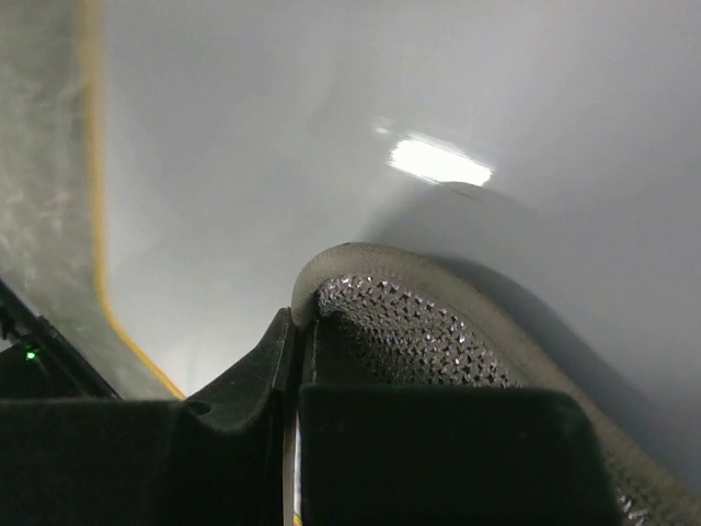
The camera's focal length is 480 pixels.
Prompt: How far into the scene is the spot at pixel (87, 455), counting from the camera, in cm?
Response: 3.0 cm.

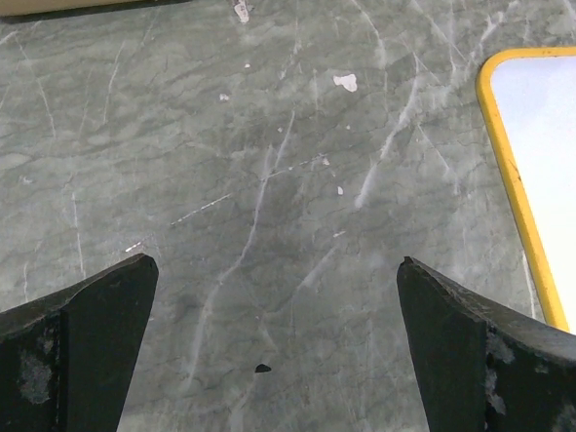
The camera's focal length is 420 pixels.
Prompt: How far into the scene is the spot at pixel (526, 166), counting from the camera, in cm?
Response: 20.3 cm.

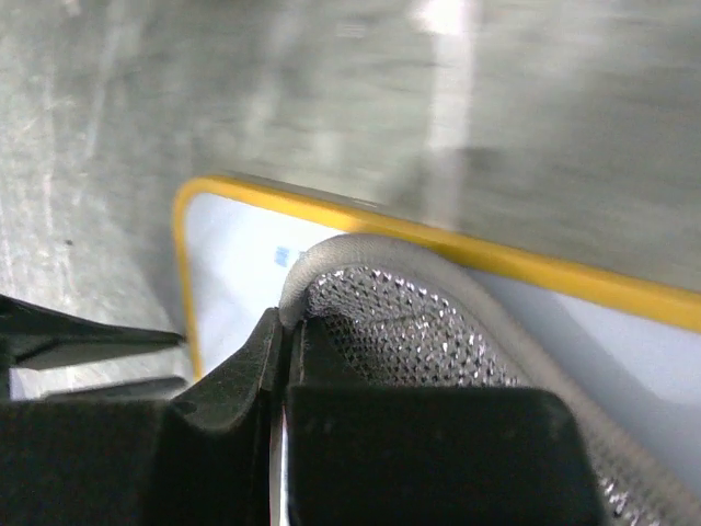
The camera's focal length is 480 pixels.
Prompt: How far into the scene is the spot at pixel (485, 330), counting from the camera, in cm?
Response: 11.1 cm.

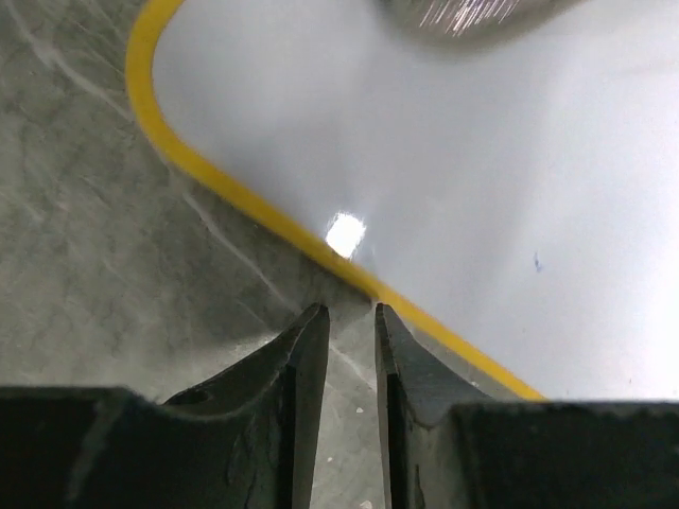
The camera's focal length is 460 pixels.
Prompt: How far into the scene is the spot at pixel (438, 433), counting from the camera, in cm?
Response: 4.1 cm.

